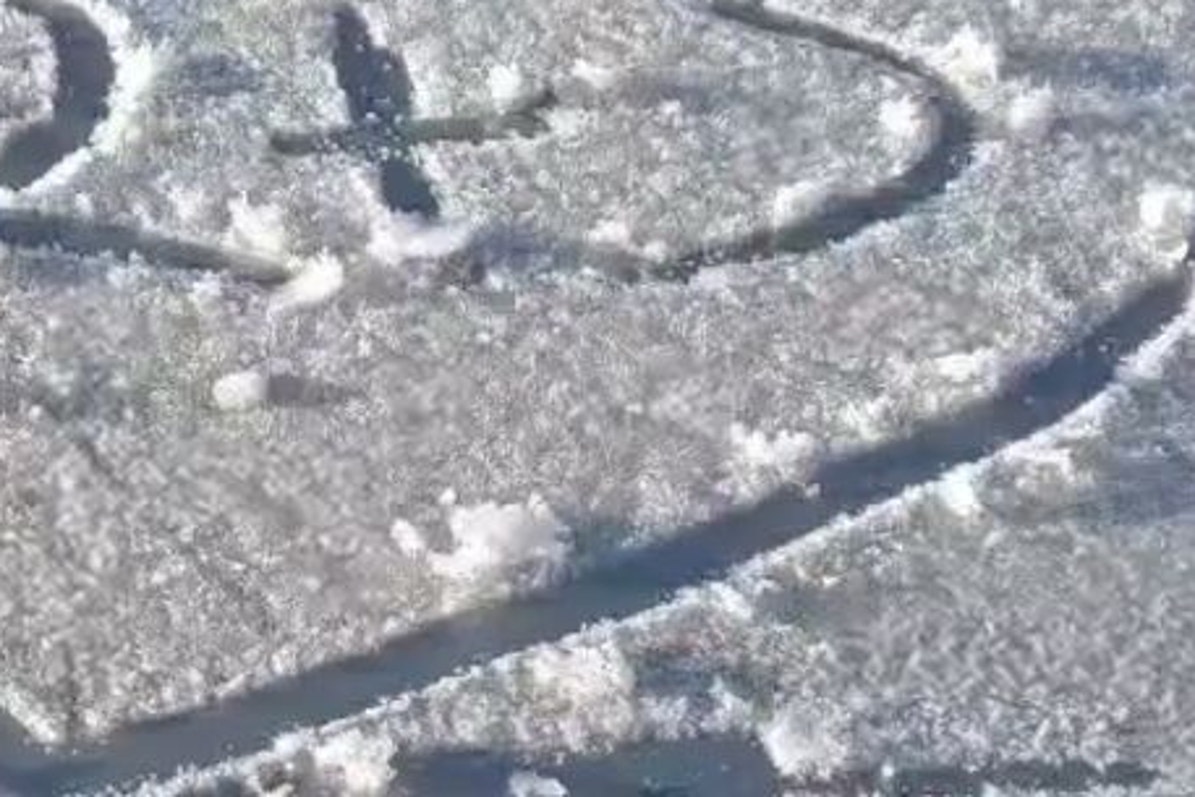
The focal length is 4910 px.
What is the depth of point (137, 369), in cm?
134.6
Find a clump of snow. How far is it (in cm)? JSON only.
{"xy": [500, 547], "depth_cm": 129.7}
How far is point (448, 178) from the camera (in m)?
1.403
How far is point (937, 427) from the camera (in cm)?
134.7
